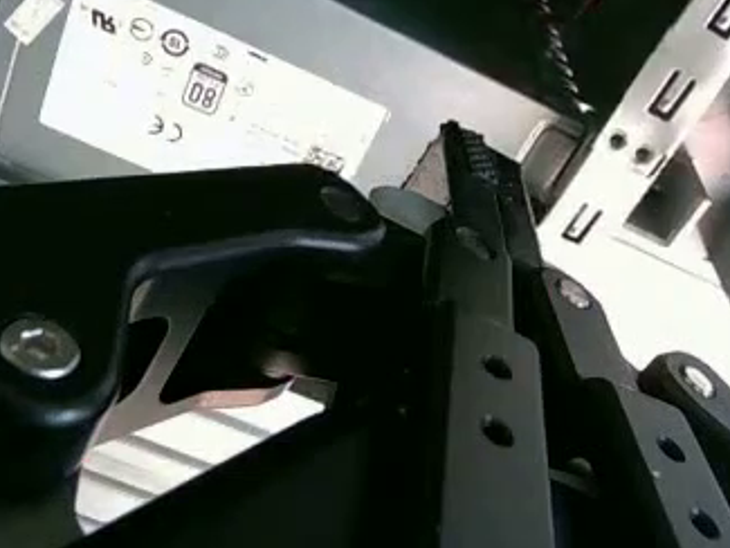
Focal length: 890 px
Operator: what depth is the surface at (x=270, y=457) at
Robot: Depth: 83 millimetres.
Operator: Estimate how far from the lens the surface at (x=567, y=517) is.
Robot: Roughly 91 millimetres from the viewpoint.
Operator: Looking at this photo, what's the depth of the surface at (x=236, y=39)?
Robot: Estimated at 209 millimetres.
Operator: What depth does the camera see the surface at (x=591, y=324) at?
Robot: I'd estimate 121 millimetres.
Operator: Give the depth of the surface at (x=634, y=519) relative to the camera.
Robot: The camera is 87 millimetres from the surface at (x=634, y=519).
Operator: Is the surface at (x=652, y=196) set back farther from the camera than the surface at (x=120, y=39)?
Robot: yes
Operator: Quick check: how far is the surface at (x=652, y=196) from the surface at (x=236, y=39)?
Robot: Just about 228 millimetres.
